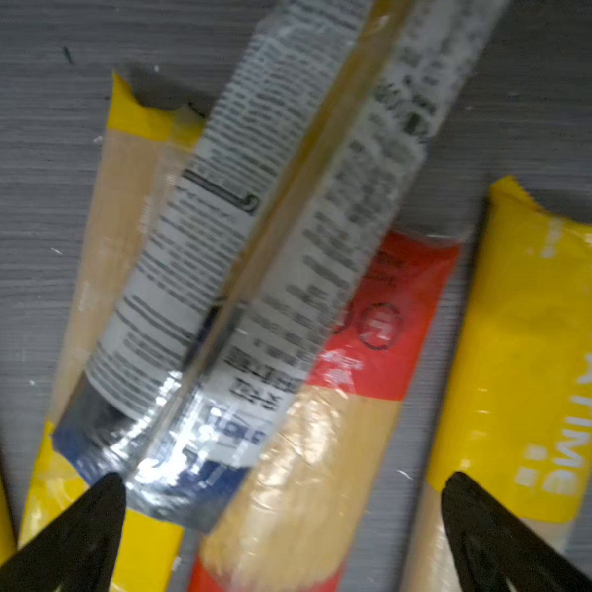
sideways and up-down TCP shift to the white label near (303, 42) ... Right by 0 inches and up by 4 inches.
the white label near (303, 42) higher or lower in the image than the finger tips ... Higher.
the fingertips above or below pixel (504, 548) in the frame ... Above.
